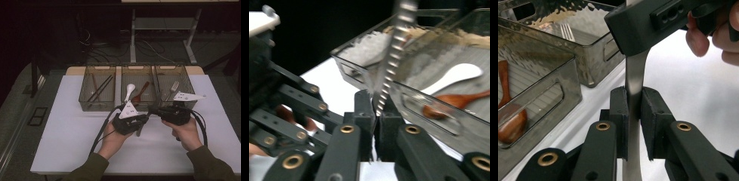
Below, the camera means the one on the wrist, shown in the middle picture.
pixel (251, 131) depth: 0.113 meters
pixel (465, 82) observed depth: 0.301 meters
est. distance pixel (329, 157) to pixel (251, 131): 0.097 meters
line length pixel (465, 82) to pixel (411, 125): 0.273 meters
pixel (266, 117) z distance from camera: 0.127 meters
